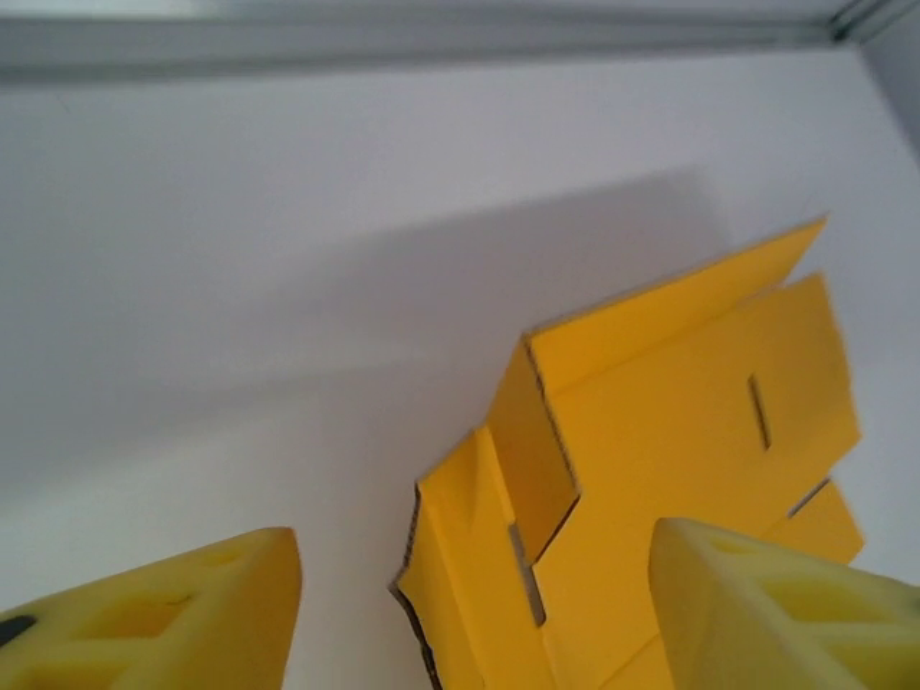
How far is it from the fingertips to the paper box at (528, 557)?
[A] 10.1 cm
[B] 31.6 cm
[C] 17.9 cm
[D] 56.0 cm
Answer: A
